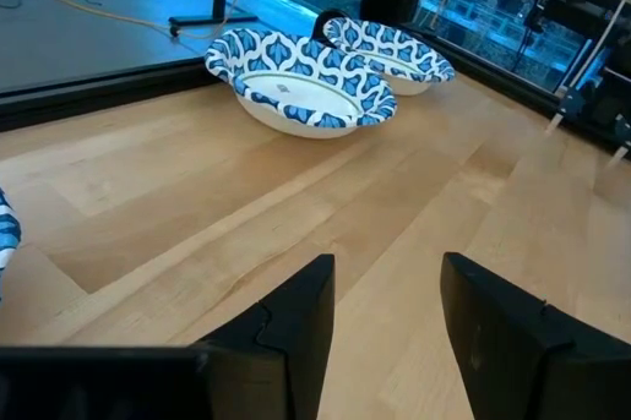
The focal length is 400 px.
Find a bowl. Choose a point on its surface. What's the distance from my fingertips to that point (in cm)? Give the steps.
Where the fingertips would meet: at (390, 274), depth: about 11.0 cm
Bowl: at (308, 88), depth: about 43.1 cm
Forward = object depth - fingertip depth = 43.1 - 11.0 = 32.1 cm
Right of the fingertips: about -6.0 cm
Down from the fingertips: about -14.6 cm
Distance = sqrt(forward^2 + right^2 + down^2) = sqrt(32.1^2 + (-6.0)^2 + (-14.6)^2) = 35.8 cm
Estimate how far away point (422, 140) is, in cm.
43.6
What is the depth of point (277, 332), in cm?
6.5
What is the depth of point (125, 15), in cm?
237.3
